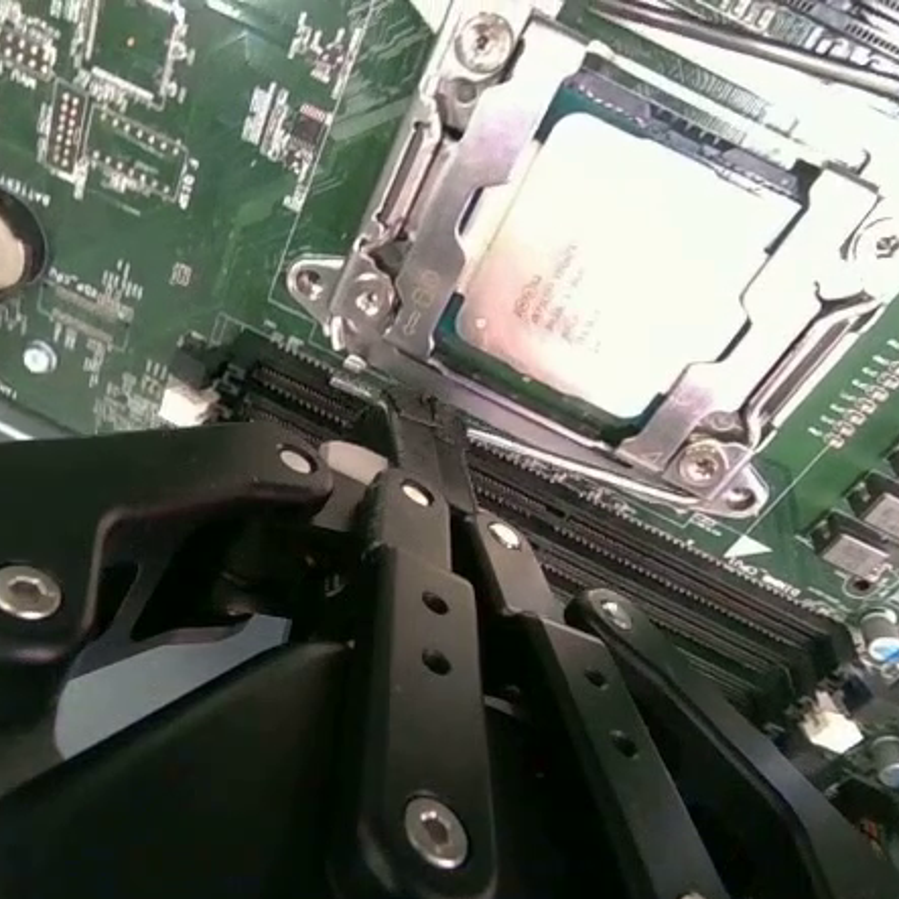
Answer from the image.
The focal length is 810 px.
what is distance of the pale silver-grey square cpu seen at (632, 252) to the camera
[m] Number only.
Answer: 0.131
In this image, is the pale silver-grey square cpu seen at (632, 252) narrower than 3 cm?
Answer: no
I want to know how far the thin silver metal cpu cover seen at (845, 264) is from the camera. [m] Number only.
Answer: 0.126
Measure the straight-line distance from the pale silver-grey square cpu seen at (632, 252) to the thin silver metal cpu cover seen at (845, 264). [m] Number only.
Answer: 0.033
